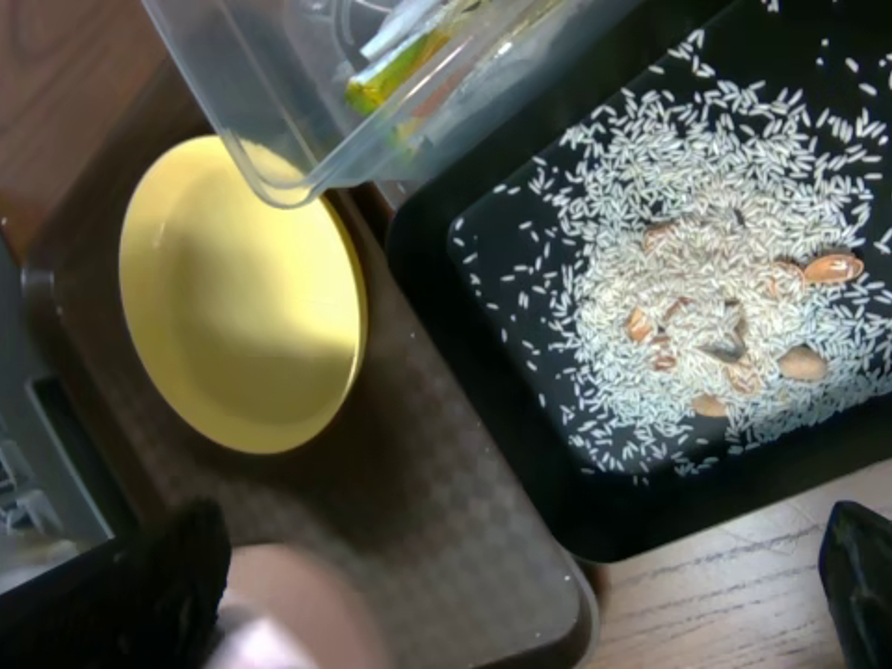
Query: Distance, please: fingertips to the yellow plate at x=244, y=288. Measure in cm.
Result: About 32.2 cm straight-line.
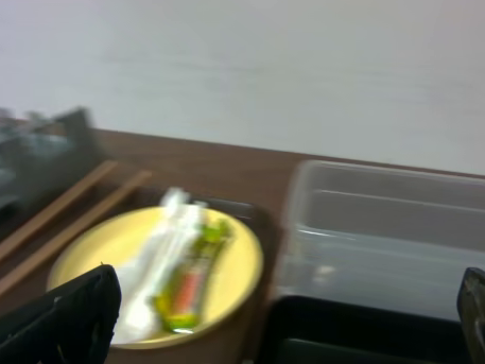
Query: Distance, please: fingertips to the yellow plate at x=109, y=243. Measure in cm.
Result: About 33.2 cm straight-line.
